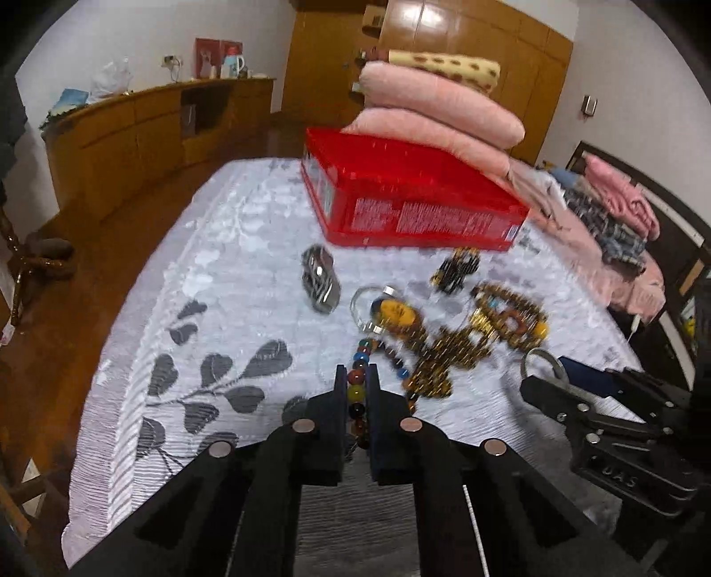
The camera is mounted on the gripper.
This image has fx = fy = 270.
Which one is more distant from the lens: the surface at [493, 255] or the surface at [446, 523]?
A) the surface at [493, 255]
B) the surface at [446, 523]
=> A
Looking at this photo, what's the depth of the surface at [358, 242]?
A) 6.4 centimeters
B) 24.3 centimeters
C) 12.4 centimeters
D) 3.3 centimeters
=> B
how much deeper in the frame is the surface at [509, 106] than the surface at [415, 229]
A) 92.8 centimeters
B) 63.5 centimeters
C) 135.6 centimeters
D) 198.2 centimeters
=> D
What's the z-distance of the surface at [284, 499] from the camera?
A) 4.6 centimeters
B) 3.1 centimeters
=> A
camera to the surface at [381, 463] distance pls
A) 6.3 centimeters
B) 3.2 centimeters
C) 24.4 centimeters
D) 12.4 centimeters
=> A
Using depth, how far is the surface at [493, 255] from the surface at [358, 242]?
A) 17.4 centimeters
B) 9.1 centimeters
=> A
